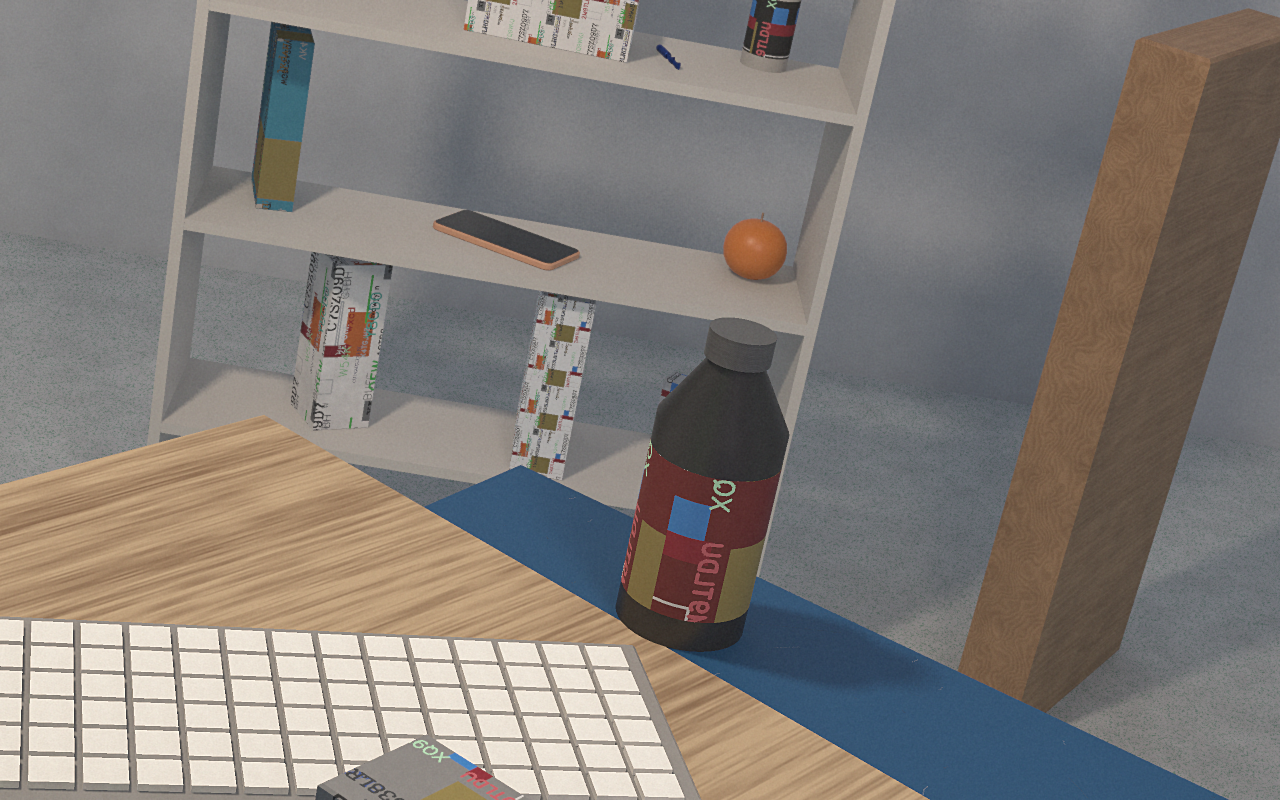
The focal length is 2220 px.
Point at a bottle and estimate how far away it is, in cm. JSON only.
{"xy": [706, 496], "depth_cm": 96.4}
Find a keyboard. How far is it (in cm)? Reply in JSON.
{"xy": [317, 712], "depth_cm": 86.0}
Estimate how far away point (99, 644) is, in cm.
87.5
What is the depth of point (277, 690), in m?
0.874
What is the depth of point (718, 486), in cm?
96.2
